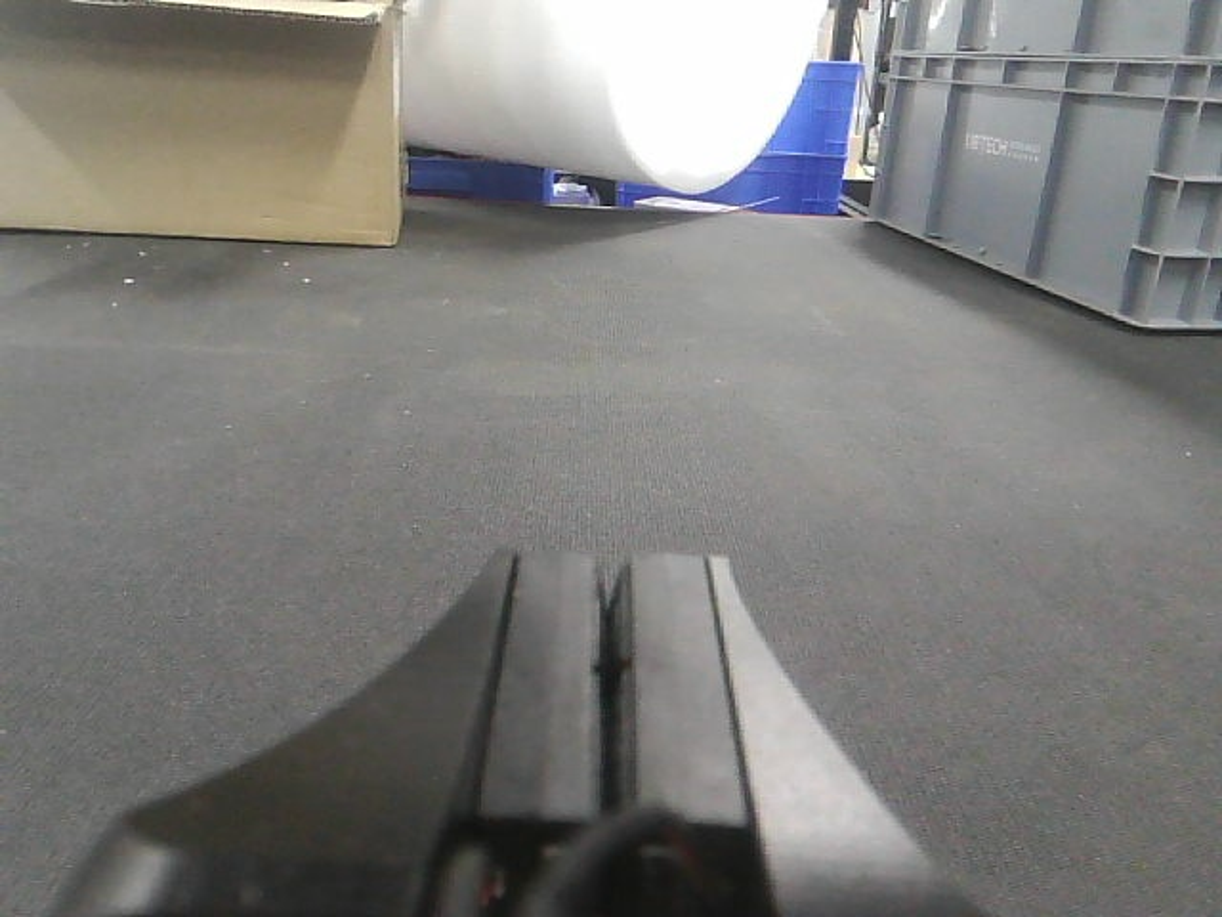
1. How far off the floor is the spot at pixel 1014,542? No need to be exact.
Its height is 0 mm.
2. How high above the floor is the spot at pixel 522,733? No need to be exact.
It's 156 mm up.
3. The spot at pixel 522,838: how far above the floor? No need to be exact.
Its height is 155 mm.
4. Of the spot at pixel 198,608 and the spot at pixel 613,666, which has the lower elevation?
It's the spot at pixel 198,608.
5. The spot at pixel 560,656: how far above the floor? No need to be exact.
Its height is 156 mm.
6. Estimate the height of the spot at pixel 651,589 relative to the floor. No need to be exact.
It's 156 mm up.
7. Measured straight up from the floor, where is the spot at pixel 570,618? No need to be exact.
It's 156 mm up.
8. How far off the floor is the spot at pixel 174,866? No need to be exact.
Its height is 163 mm.
